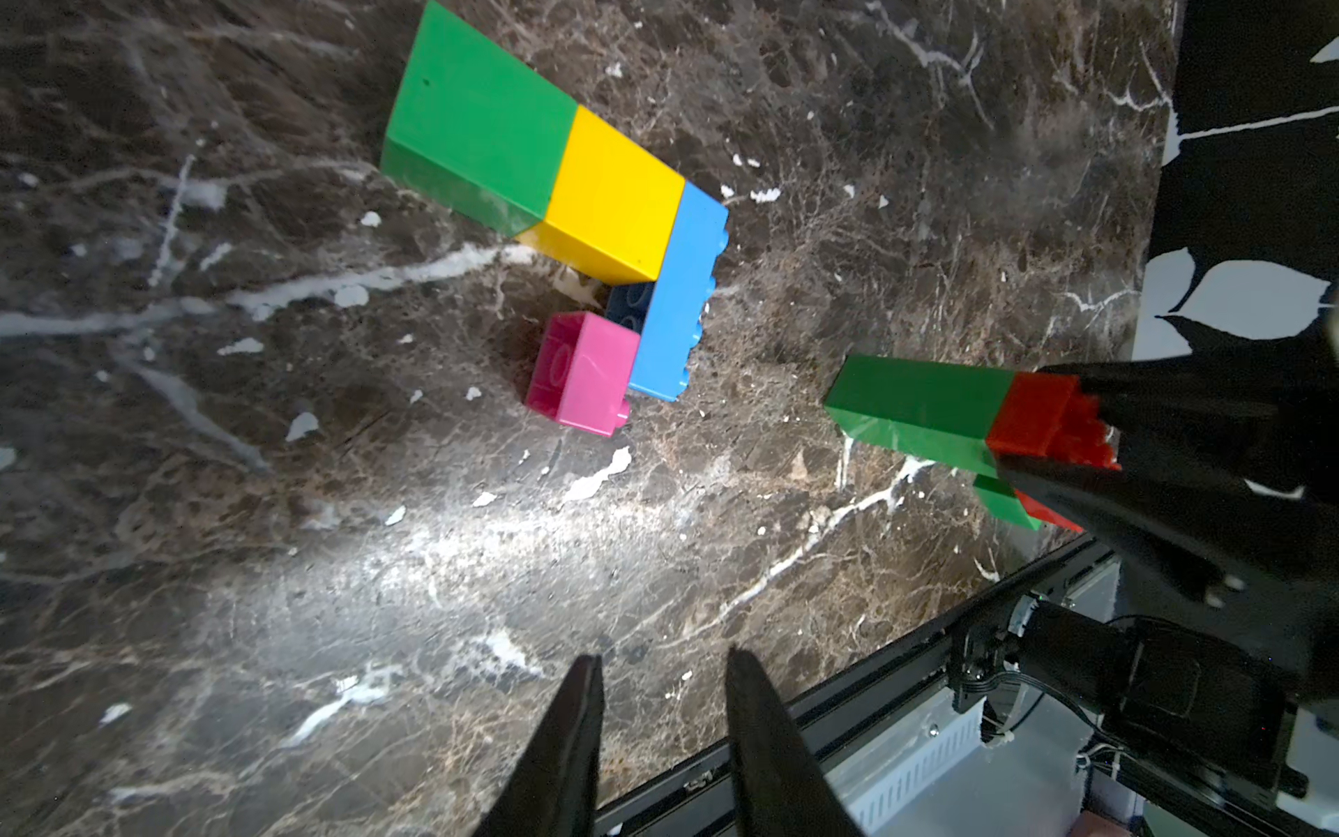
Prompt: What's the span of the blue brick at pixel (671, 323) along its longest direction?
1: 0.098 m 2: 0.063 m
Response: 2

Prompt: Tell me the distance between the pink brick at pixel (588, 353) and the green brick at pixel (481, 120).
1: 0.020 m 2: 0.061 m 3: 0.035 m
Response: 2

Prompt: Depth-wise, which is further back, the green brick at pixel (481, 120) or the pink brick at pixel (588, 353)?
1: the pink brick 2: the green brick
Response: 1

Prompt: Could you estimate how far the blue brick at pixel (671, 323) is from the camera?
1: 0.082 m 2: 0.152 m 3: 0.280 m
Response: 2

